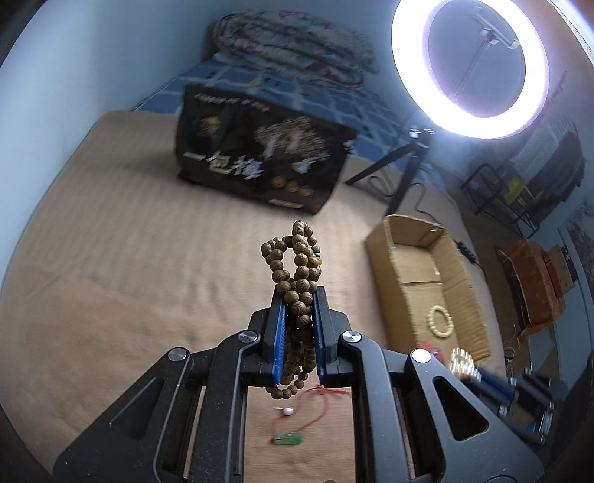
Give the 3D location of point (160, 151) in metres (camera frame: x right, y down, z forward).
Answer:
(-0.238, -0.144, 0.325)

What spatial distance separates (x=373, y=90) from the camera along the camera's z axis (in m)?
1.27

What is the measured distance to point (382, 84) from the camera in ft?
4.06

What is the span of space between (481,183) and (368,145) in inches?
83.17

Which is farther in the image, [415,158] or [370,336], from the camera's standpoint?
[415,158]

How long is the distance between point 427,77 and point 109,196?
0.47 m

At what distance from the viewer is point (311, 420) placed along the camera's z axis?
0.18 metres

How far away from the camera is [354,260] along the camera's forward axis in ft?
1.08

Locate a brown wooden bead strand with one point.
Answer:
[297, 260]

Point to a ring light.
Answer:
[472,63]

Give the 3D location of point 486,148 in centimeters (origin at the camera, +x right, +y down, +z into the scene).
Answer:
(179.1, -82.1, 150.8)

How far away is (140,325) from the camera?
0.18 m

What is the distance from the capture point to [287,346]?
105mm

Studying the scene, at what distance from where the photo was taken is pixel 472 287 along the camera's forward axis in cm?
29.7

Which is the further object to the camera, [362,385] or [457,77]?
[457,77]

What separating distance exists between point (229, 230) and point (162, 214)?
0.317 ft

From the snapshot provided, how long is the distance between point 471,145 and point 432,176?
1524mm

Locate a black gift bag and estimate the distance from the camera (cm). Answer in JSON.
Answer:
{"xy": [260, 164], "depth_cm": 29.3}

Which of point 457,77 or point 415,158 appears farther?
point 415,158

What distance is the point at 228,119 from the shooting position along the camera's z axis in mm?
252

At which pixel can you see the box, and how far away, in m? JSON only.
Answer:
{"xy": [405, 256], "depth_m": 0.365}
